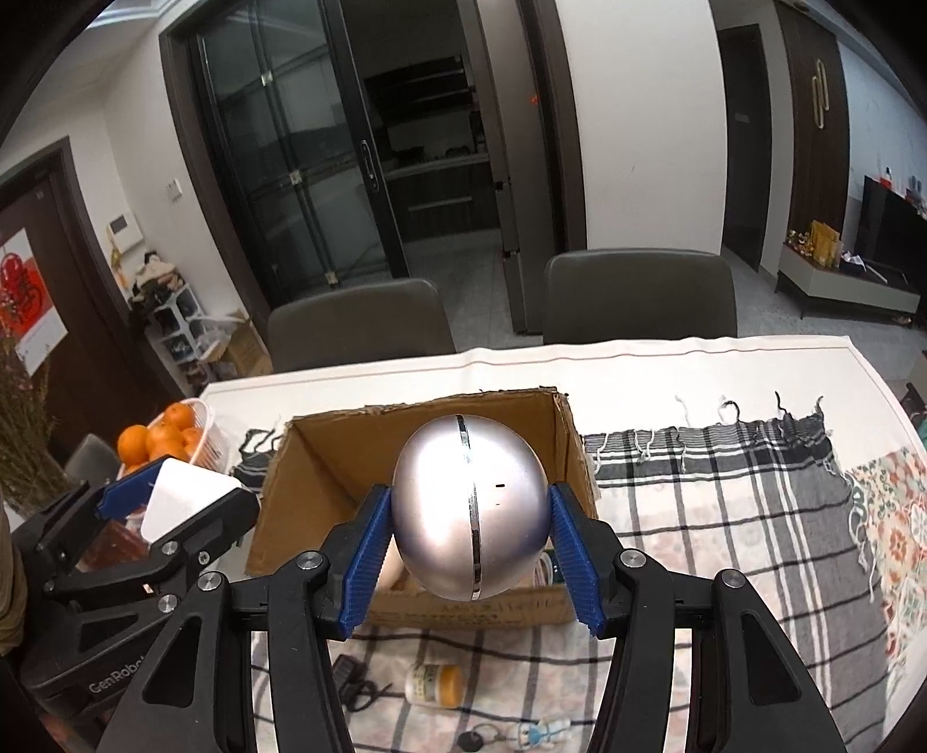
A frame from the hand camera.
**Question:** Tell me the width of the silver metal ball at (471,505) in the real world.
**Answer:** Approximately 49 millimetres.

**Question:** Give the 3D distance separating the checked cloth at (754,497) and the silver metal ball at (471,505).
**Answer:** Approximately 381 millimetres.

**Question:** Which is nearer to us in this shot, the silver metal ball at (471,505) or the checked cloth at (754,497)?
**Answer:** The silver metal ball.

